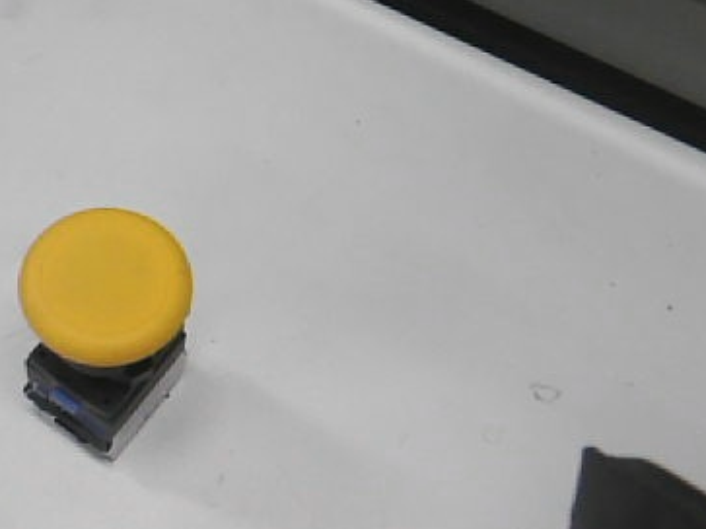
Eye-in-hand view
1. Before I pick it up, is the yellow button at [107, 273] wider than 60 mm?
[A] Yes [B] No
B
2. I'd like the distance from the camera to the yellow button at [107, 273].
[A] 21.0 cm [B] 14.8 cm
A
